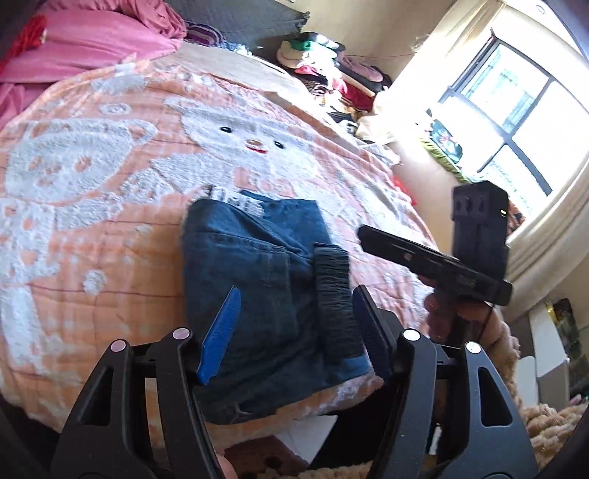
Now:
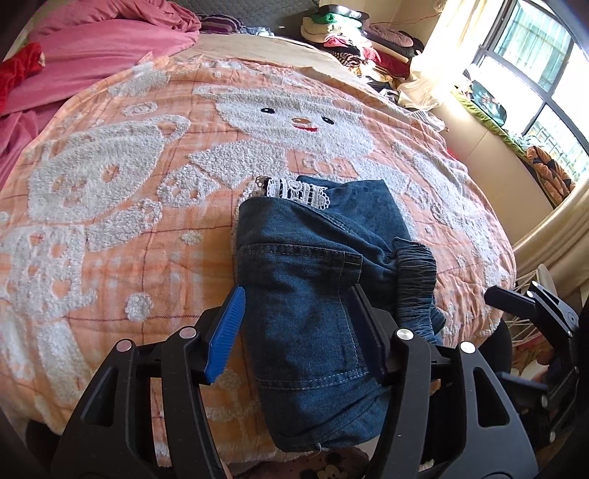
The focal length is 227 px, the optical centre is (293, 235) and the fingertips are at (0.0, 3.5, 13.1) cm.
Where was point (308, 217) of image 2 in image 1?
[243, 219]
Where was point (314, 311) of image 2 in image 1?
[242, 294]
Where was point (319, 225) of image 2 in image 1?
[251, 226]
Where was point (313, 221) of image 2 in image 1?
[247, 222]
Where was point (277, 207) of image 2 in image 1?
[219, 207]
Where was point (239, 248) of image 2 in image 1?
[184, 238]
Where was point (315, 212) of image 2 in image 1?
[249, 216]
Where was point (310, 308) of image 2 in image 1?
[240, 295]
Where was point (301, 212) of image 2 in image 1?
[238, 214]
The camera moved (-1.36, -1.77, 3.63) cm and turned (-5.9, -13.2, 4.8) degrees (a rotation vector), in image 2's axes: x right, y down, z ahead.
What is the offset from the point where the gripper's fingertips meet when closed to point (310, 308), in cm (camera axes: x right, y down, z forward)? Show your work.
Match in image 1: (240, 295)
Lens distortion: small
Without the rotation = (240, 295) rotated by (5.9, 13.2, -4.8) degrees = (298, 271)
Shift in y = 271 − 308 = -37 px
Pixels from centre = 271 − 235 = 36 px
Depth = (focal length × move down − pixels from centre × move ahead) ÷ shift = (227 × (-1.77) − 36 × 3.63) ÷ (-37) = (-401.79 − 130.68) ÷ (-37) = -532.47 ÷ (-37) = 14.4 cm
Right of the camera ≈ 1.1 cm
Down from the camera ≈ 4.9 cm
From the fingertips = (right, down, depth) − fingertips = (1.1, 4.9, 14.4) − (0.0, 3.5, 13.1) = (1.1, 1.4, 1.3) cm
Would closing now pinch that exact spot? maybe
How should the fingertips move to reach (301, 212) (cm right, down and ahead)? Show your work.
Match in image 1: (238, 214)
Lens distortion: too large to triangulate
Depth ≈ 17.1 cm
Right of the camera = (x − centre x) × depth ÷ focal length = (301 − 293) × 17.1 ÷ 227 = 0.6 cm
Down from the camera = (y − centre y) × depth ÷ focal length = (212 − 235) × 17.1 ÷ 227 = -1.7 cm
From the fingertips = (right, down, depth) − fingertips = (0.6, -1.7, 17.1) − (0.0, 3.5, 13.1) = (0.6, -5.2, 4.0) cm
Would closing now pinch that exact spot? no
